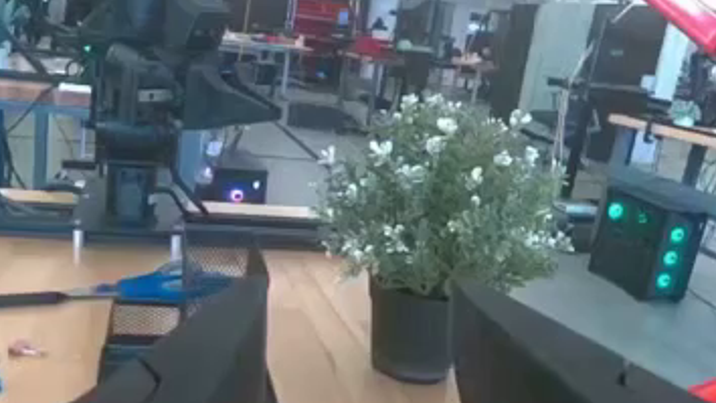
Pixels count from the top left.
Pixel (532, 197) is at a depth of 0.47 meters.
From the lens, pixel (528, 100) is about 4.38 meters away.
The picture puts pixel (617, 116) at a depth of 3.63 meters.
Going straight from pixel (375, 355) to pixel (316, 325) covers 0.08 meters.
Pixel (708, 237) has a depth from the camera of 3.75 meters.
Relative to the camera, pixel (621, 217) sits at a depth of 3.61 meters.
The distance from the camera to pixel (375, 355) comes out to 0.55 meters.
